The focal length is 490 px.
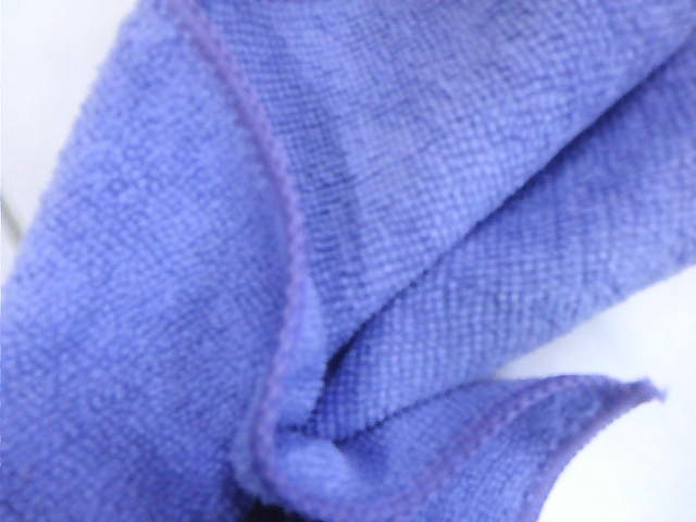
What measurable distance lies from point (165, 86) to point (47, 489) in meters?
0.07

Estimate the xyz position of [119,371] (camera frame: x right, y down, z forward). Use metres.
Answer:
(-0.040, 0.018, 0.083)

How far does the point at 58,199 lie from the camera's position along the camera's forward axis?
0.09 m

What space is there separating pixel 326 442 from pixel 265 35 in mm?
77

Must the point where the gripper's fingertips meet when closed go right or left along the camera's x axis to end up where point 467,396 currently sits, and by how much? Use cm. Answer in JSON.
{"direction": "right", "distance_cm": 3.1}

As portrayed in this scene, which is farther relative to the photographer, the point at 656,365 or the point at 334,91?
the point at 656,365

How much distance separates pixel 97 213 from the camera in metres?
0.09

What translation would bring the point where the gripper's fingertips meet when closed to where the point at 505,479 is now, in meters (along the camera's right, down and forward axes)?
(0.038, 0.005, 0.003)

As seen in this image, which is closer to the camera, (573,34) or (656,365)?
(573,34)

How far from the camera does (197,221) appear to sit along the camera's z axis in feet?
0.29

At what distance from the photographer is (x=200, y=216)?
3.49 inches

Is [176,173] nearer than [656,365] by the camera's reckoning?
Yes

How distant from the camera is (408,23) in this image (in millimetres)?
100

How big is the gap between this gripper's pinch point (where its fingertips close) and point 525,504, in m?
0.04

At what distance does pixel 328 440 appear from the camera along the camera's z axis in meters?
0.09

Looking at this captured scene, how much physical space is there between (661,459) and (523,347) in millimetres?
58

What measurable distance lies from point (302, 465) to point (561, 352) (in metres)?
0.07

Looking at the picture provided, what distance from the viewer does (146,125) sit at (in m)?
0.09

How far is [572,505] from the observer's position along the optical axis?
0.384ft

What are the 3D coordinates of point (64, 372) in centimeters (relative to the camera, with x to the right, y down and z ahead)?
(-4.8, 1.8, 8.2)

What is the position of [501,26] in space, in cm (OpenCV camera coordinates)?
(2.7, -4.3, 9.2)

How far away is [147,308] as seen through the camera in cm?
8.6

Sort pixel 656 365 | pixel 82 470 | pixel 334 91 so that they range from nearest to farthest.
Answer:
pixel 82 470, pixel 334 91, pixel 656 365

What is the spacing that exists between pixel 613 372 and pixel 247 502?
9.3 cm

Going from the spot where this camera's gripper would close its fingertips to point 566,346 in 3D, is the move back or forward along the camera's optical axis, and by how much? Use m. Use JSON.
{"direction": "forward", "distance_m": 0.026}

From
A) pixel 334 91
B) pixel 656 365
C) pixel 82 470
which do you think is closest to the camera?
pixel 82 470

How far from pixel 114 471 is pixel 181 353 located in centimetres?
2.0
